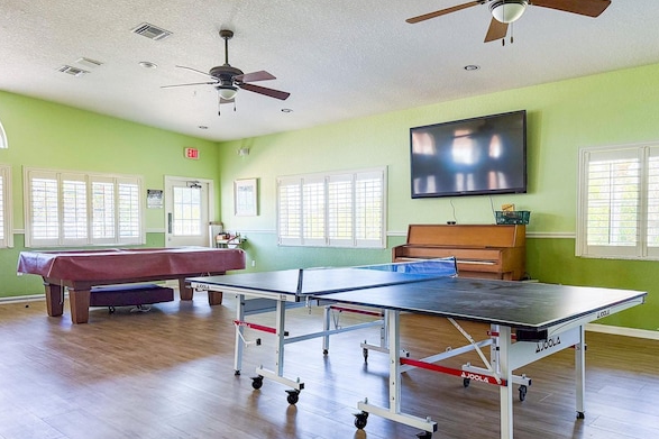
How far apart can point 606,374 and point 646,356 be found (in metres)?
0.85

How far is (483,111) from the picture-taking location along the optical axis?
5.93 metres

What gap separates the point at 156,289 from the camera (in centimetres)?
639

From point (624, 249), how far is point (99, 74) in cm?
641

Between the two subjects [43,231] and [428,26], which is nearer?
[428,26]

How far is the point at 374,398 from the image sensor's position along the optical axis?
3000 millimetres

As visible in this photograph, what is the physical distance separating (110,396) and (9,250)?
5062 mm

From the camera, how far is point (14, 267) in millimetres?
6906

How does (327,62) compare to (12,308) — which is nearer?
(327,62)

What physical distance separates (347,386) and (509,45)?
11.2ft

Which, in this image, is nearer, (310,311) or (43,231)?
(310,311)

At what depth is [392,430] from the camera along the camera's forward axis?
2.52m

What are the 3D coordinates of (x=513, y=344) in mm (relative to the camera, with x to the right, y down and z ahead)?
(831, 563, 2110)

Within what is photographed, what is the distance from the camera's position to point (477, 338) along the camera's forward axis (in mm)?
4719

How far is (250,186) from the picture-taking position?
29.2ft

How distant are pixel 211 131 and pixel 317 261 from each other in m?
3.13

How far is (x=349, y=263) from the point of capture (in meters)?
7.42

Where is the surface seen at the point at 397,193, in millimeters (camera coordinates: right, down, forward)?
(994, -375, 6807)

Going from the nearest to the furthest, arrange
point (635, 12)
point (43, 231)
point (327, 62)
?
point (635, 12) < point (327, 62) < point (43, 231)

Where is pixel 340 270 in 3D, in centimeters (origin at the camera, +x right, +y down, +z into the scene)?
(10, 45, 418)

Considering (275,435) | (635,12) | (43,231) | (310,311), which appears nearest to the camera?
(275,435)

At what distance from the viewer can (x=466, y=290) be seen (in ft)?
9.44

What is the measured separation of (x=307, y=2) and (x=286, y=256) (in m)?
5.13
